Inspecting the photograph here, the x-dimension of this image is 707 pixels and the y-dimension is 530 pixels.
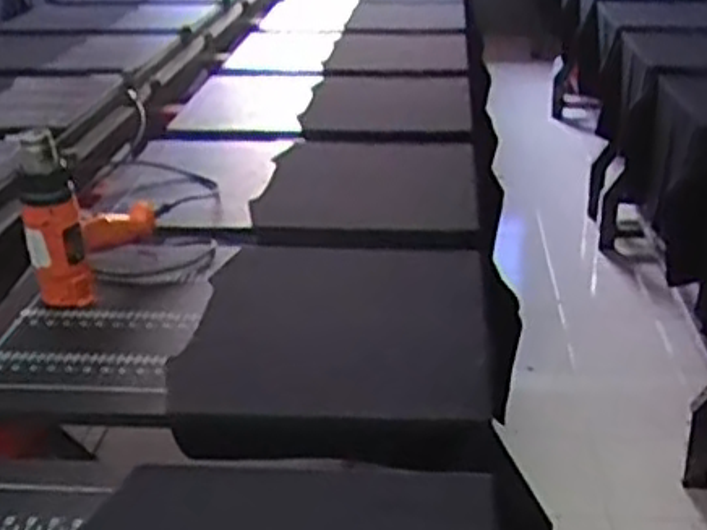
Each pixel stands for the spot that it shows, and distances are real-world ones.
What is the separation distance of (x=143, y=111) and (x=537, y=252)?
146.0cm

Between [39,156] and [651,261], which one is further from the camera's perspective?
[651,261]

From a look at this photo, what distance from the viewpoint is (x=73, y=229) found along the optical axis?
109.2cm

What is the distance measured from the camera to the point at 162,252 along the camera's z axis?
1258 mm

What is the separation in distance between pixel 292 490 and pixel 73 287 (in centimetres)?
45.3

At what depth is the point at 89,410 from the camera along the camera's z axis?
96.7cm

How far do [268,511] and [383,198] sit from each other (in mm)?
616

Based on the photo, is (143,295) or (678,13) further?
(678,13)

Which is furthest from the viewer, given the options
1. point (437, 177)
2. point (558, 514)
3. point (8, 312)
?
point (558, 514)

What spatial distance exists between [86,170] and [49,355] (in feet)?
1.707

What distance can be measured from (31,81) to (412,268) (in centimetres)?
127.5

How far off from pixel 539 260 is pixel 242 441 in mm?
2016

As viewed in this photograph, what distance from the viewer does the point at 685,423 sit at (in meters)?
1.899

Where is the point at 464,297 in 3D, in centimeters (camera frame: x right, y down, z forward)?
(13.2, 3.8, 109.0)

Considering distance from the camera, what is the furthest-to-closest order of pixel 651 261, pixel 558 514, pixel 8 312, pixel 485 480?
pixel 651 261 > pixel 558 514 > pixel 8 312 > pixel 485 480

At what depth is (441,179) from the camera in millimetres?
1313

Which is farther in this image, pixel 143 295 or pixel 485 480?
pixel 143 295

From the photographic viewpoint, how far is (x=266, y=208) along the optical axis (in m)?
1.391

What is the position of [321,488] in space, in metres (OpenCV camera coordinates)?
(-0.027, 0.194, 0.803)

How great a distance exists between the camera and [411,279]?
111.5 centimetres

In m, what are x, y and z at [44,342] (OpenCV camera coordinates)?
(-0.354, 0.089, 1.074)

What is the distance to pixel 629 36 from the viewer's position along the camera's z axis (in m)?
2.255

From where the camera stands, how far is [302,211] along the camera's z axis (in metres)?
1.369
